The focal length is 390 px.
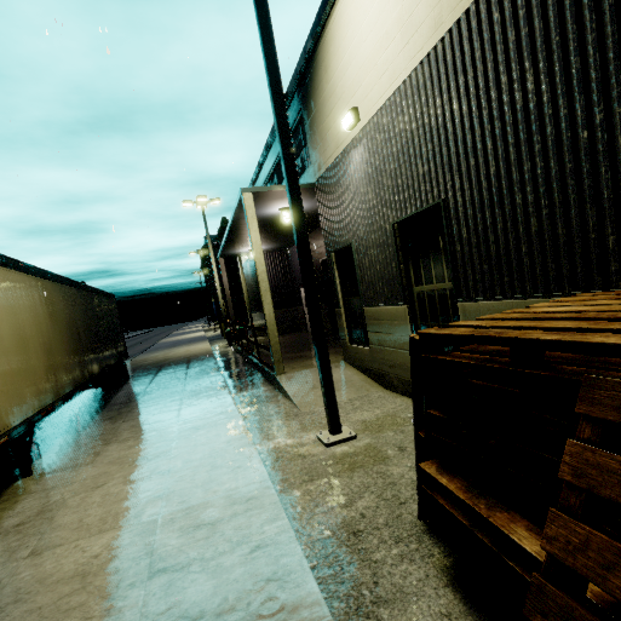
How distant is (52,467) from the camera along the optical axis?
6757mm

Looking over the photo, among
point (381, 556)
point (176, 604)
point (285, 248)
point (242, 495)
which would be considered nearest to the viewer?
point (176, 604)

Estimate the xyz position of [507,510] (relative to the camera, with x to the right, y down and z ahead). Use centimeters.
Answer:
(123, 124, 226)

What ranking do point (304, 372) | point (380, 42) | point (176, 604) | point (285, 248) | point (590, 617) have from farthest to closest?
point (285, 248) > point (304, 372) > point (380, 42) > point (176, 604) > point (590, 617)

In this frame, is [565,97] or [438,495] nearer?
[438,495]

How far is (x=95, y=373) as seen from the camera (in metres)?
11.4

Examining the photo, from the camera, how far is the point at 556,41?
12.0 feet

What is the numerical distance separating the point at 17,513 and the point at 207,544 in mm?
3216

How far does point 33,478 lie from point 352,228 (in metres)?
7.46

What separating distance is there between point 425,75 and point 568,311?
443 centimetres

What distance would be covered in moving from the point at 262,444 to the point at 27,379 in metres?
4.07

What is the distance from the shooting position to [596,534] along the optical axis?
1363mm

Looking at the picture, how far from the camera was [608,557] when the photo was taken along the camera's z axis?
1301mm

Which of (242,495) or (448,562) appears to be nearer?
(448,562)

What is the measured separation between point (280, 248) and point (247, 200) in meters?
11.8

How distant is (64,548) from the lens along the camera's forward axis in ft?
13.2

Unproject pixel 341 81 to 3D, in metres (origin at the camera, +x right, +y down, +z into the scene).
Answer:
(0.68, -4.67, 8.15)

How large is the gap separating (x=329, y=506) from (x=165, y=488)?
7.31 feet

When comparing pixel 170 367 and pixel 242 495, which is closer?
pixel 242 495

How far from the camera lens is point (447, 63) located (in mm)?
5111

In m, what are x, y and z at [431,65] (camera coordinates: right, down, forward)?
(1.69, -3.37, 5.41)

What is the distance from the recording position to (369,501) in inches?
163

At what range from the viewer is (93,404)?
39.7 feet
